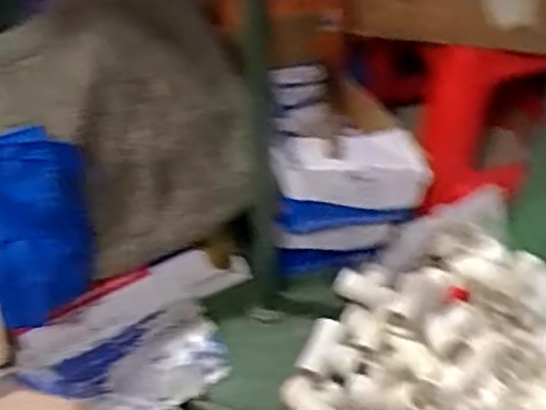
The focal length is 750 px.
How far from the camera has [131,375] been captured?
49.40 inches

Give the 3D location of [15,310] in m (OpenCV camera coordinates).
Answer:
(-0.377, 0.154, 1.096)

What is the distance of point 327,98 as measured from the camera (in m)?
1.468

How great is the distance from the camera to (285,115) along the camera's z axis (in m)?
1.458

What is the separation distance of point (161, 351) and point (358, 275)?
37.3cm

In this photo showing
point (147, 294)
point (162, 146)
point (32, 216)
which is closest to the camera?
point (32, 216)

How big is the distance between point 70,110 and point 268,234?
0.402 metres

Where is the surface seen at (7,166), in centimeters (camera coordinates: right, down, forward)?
(-36.7, -5.3, 103.3)

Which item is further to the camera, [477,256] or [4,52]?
[477,256]

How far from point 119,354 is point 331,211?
1.431 feet

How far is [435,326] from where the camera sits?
4.214ft

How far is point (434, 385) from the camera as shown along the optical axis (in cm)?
119.7

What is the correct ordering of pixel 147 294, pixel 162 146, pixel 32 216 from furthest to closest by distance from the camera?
1. pixel 147 294
2. pixel 162 146
3. pixel 32 216

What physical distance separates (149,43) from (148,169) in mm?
200

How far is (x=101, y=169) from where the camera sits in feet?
3.785

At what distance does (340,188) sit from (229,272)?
0.269m

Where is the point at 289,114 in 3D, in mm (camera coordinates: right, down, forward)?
(32, -177, 1460)

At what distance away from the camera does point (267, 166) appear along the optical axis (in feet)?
3.973

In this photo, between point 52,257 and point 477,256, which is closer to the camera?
point 52,257

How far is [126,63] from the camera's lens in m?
1.074

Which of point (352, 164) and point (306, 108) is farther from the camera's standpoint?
point (306, 108)

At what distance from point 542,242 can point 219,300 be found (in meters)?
0.721

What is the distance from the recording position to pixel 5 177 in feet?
3.382
